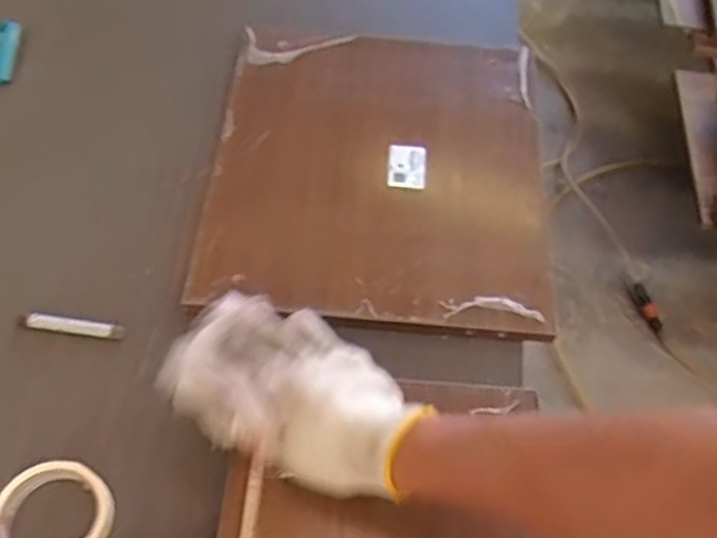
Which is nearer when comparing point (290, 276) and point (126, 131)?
point (290, 276)

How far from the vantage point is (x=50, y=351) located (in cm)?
68.7

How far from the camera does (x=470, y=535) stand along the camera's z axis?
53.7 centimetres

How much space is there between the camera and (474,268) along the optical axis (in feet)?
2.438

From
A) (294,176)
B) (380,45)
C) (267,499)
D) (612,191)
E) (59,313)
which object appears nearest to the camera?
(267,499)

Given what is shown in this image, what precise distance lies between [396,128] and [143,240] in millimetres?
306

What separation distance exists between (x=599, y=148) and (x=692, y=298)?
0.567 m

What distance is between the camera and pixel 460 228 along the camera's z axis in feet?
2.532

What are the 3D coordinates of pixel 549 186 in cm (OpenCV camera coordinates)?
(42.1, -18.3, 159.5)

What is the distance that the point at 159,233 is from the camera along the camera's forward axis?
0.742 m

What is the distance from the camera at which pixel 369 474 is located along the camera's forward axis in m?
0.505

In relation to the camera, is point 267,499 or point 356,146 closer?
point 267,499

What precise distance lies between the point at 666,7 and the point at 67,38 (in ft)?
3.707

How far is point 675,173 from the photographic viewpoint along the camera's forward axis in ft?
5.394

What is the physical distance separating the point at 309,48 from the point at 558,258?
82.7 cm

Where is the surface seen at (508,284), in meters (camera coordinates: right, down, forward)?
(0.152, 0.015, 0.734)

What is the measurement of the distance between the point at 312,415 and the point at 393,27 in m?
0.947

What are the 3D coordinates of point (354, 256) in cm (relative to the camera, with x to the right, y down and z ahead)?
(-0.4, -1.3, 73.9)

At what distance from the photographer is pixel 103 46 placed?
0.904 m

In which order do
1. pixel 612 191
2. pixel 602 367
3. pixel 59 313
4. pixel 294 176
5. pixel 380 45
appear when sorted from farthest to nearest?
pixel 612 191 → pixel 602 367 → pixel 380 45 → pixel 294 176 → pixel 59 313

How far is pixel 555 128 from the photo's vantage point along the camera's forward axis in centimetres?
172.7

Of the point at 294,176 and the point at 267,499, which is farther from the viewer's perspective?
the point at 294,176

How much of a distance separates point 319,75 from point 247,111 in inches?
3.90
